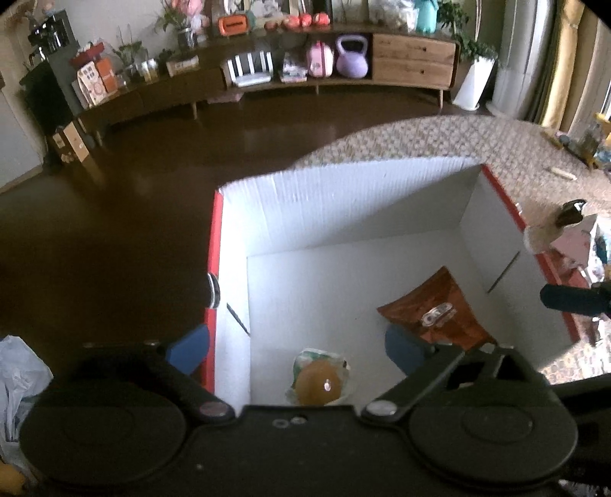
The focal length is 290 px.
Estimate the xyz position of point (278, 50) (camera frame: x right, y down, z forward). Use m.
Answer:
(-0.127, -1.294, 1.401)

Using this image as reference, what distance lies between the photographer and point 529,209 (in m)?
0.343

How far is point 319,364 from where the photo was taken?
0.790 feet

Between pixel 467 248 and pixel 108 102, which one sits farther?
pixel 108 102

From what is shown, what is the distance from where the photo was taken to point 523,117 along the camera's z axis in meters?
1.270

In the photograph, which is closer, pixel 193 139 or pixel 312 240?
pixel 312 240

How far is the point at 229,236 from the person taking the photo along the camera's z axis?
10.35 inches

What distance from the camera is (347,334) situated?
27.3cm

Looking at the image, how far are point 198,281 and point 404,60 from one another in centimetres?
155.0

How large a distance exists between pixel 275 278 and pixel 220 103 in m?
1.838

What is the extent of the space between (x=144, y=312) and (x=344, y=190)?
92.8 cm

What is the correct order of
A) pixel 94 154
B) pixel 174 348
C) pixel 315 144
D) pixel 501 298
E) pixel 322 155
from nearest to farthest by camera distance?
pixel 174 348, pixel 501 298, pixel 322 155, pixel 315 144, pixel 94 154

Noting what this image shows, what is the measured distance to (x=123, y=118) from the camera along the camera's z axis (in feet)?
4.987

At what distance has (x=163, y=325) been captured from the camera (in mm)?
892

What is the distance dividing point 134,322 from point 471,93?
2.166 m

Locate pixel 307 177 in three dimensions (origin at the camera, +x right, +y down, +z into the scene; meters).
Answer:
(0.008, -0.078, 0.259)

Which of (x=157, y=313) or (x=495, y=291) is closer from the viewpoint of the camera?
(x=495, y=291)

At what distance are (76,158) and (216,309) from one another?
90.04 inches

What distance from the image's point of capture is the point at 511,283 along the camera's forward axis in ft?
0.748

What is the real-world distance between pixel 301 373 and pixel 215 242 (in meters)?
0.133

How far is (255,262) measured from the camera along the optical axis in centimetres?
33.2

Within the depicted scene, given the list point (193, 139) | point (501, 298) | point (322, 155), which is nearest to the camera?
point (501, 298)

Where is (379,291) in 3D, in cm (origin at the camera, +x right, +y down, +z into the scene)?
(8.5, 3.3, 29.6)
